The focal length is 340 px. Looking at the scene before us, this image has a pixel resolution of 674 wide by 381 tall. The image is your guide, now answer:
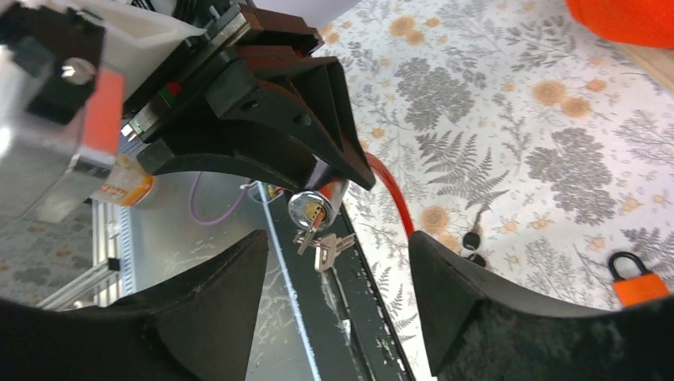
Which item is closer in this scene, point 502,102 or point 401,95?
point 502,102

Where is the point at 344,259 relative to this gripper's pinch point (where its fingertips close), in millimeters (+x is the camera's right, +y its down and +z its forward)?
(7, 82, 376)

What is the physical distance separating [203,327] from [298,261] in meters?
0.481

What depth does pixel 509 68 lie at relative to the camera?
1.673 ft

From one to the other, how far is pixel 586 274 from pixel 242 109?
1.428 feet

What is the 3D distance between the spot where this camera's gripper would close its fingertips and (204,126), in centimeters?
8.0

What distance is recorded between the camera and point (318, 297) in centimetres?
52.1

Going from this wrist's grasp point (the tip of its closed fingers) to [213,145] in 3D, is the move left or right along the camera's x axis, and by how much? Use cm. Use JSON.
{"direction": "left", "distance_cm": 5.8}

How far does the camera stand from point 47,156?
8.1 centimetres

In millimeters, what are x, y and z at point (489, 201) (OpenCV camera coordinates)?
(202, 9, 464)

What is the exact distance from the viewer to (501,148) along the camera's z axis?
1.572ft

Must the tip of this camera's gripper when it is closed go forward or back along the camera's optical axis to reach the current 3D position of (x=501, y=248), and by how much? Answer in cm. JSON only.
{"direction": "forward", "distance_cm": 29.1}

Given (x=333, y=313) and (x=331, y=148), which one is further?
(x=333, y=313)

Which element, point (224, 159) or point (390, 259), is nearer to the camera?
point (224, 159)

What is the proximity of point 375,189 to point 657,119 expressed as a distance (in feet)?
1.192

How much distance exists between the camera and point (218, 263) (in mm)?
103

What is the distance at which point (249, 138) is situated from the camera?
0.177 metres

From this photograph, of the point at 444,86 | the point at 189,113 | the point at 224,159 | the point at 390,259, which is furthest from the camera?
the point at 444,86

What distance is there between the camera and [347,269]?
0.518m

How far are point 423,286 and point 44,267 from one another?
7.690 ft

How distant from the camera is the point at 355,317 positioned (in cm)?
49.1

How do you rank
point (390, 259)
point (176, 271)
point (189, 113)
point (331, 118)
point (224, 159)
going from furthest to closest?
1. point (176, 271)
2. point (390, 259)
3. point (331, 118)
4. point (224, 159)
5. point (189, 113)

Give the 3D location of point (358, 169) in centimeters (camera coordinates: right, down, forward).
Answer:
(1.0, -1.5, 20.1)

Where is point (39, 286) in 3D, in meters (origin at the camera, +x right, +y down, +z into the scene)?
(-1.542, 0.474, 1.741)

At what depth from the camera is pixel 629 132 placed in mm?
420

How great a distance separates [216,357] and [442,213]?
434mm

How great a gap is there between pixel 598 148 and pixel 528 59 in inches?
6.59
